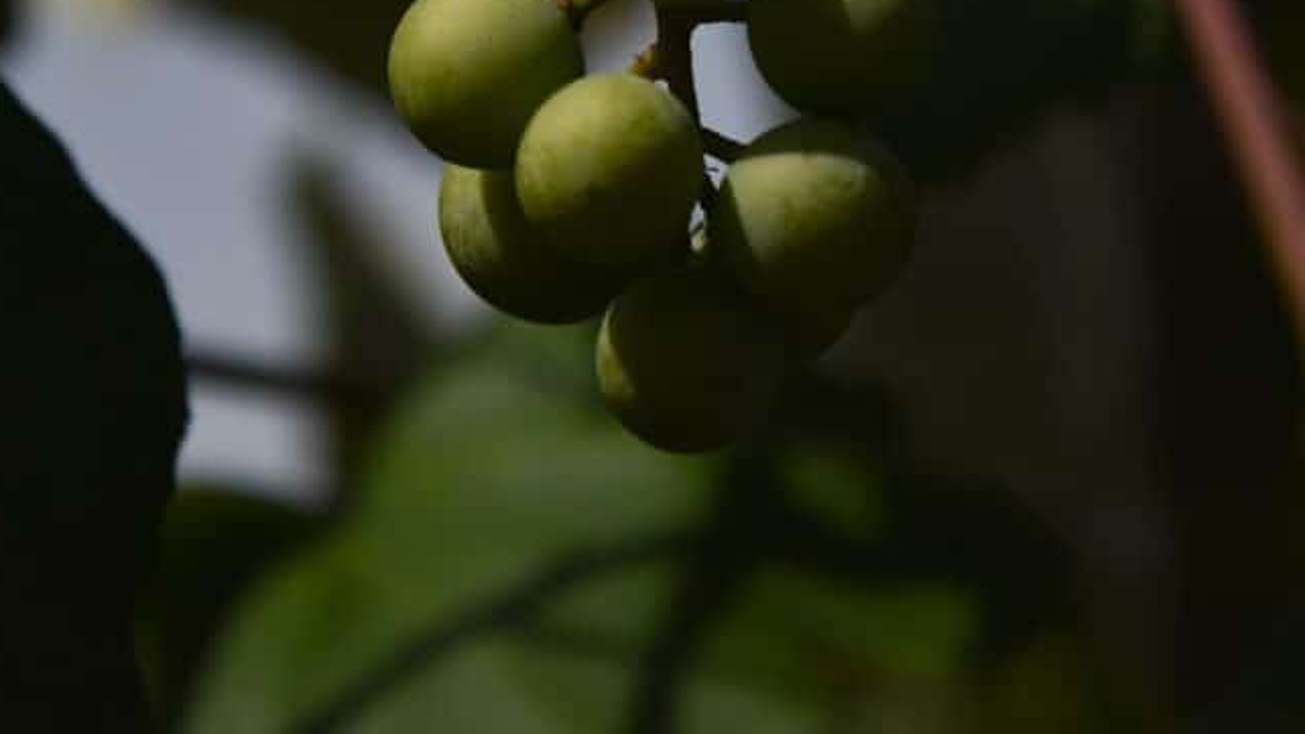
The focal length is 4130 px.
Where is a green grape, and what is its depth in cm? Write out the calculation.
Position in the image: (814, 224)
Endpoints: (808, 346), (820, 120)
Size in pixels = √((820 − 808)² + (346 − 120)²) = 226 px
Physical size ≈ 1.7 cm
Distance from the camera = focal length × physical size / size in pixels = 4130 × 1.7 / 226 = 31.1 cm
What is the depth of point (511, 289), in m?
0.32
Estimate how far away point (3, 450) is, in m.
0.34
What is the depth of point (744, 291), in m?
0.32
